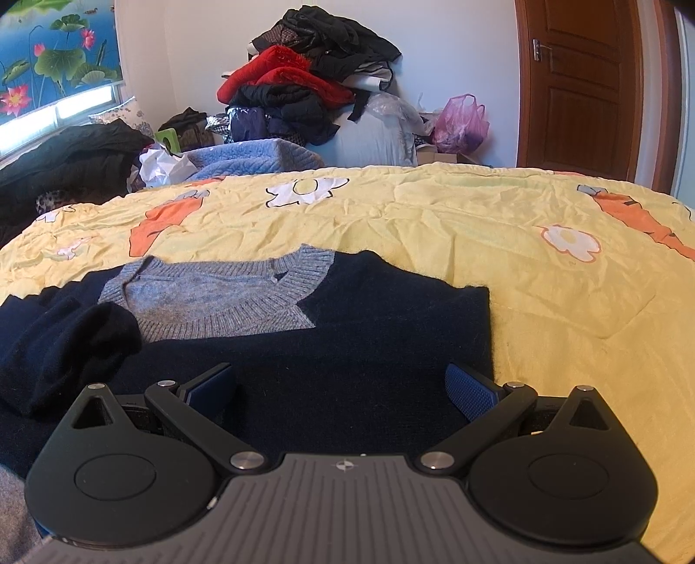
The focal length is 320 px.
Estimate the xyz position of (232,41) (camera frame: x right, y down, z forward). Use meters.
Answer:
(-0.823, -1.845, 1.761)

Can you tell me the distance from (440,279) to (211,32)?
2.726m

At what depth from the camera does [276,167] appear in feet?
2.060

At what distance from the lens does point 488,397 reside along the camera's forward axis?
0.093m

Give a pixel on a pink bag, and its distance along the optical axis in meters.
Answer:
[460, 122], 1.474 meters

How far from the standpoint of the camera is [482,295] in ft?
0.547

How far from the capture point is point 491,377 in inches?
5.44

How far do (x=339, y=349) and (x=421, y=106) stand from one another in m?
2.024

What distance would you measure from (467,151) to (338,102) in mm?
745

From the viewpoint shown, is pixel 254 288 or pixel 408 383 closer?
pixel 408 383

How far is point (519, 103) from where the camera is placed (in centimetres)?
151.9

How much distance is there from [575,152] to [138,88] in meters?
3.205

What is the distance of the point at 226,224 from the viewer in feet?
1.056

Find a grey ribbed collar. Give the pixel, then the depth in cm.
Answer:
[226, 300], 21.1 cm

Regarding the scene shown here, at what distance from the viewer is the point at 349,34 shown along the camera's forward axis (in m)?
1.361

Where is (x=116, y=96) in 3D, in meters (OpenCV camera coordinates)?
(-1.719, -1.476, 1.660)

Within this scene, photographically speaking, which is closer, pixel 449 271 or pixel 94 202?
pixel 449 271

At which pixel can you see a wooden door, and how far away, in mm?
(582, 87), 1257 mm

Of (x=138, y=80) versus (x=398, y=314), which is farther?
(x=138, y=80)

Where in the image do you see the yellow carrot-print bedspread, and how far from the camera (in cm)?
(478, 226), 25.4 cm

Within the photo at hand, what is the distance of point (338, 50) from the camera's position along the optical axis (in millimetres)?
1370

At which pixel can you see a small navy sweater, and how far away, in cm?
(347, 347), 16.0 cm
